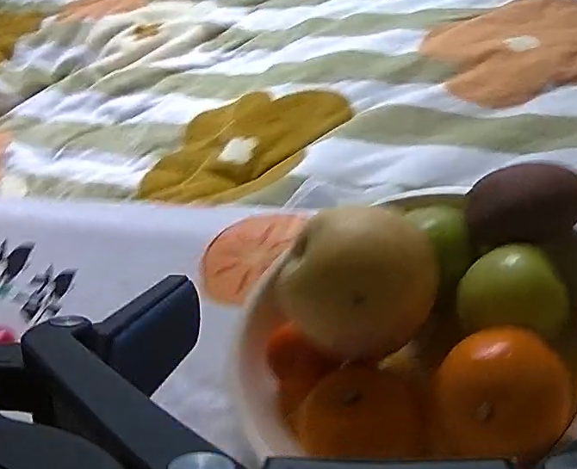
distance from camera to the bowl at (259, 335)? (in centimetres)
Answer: 34.8 centimetres
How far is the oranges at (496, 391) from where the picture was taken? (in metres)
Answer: 0.248 metres
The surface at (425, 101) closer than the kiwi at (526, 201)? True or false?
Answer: false
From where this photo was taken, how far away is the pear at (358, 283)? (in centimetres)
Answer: 27.0 centimetres
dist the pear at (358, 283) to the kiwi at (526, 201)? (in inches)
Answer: 4.1 inches
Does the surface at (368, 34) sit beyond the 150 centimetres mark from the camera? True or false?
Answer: false
